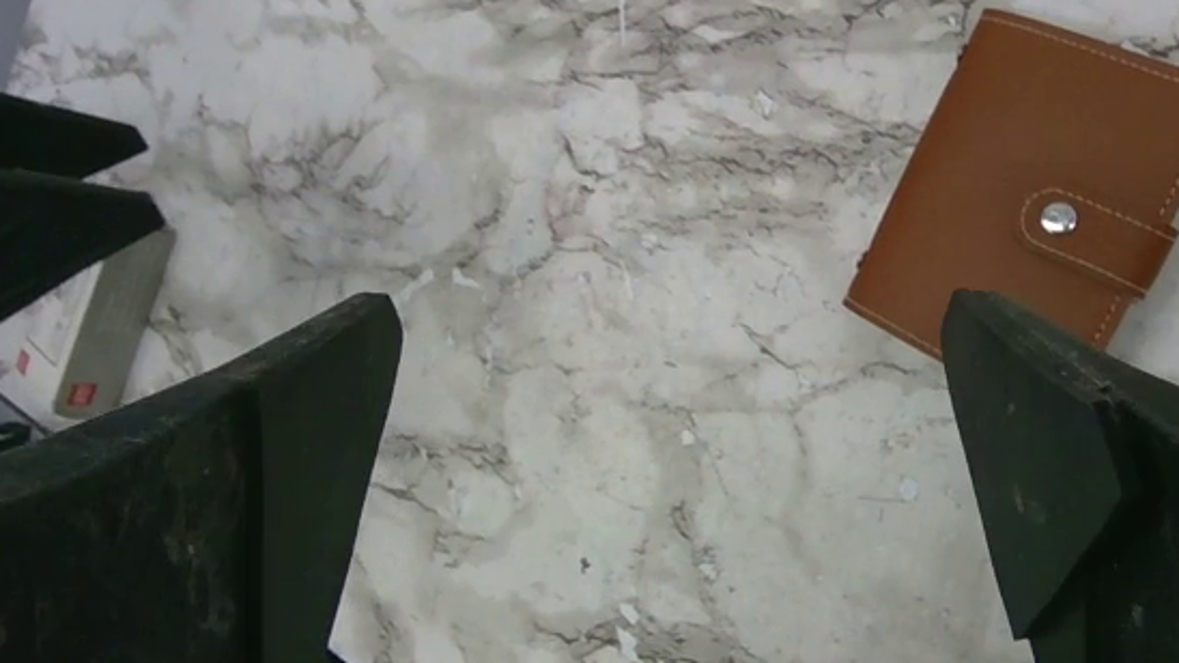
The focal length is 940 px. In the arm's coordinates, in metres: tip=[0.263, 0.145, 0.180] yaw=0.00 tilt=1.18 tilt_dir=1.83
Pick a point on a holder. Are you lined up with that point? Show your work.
Holder: pixel (1044, 184)
Spot straight below the gripper: (968, 356)
Gap right in the picture: about 0.032 m
Gap up in the picture: about 0.047 m
Picture right, in the arm's axes = (cos(yaw), sin(yaw)) = (cos(0.00), sin(0.00)) = (1.000, 0.000)
Picture up, in the arm's axes = (-sin(yaw), cos(yaw)) = (0.000, 1.000)
Move = gap right * picture right + gap up * picture up = 0.032 * (1.000, 0.000) + 0.047 * (0.000, 1.000) = (0.032, 0.047) m
New position = tip + move = (0.263, 0.145) + (0.032, 0.047) = (0.295, 0.192) m
Length of the move = sqrt(0.032^2 + 0.047^2) = 0.057 m
Lined up (within 0.02 m)? 0.057 >= 0.02, so no
